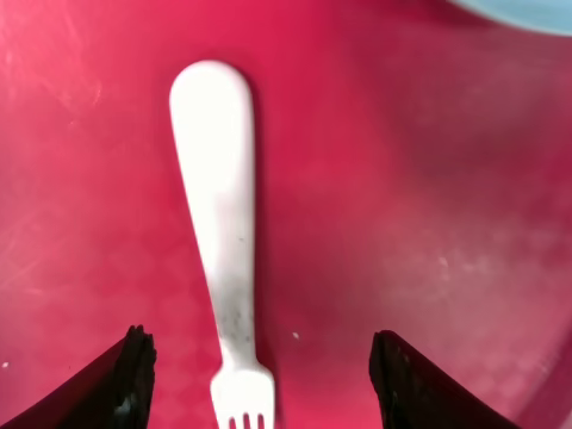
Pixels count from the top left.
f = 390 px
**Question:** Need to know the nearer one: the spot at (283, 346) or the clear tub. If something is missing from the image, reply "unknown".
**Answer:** unknown

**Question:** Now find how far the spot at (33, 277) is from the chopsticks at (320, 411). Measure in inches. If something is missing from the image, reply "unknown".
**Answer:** unknown

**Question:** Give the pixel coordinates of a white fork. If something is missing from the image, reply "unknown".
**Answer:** (217, 227)

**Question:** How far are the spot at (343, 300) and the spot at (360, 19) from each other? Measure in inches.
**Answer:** 3.8

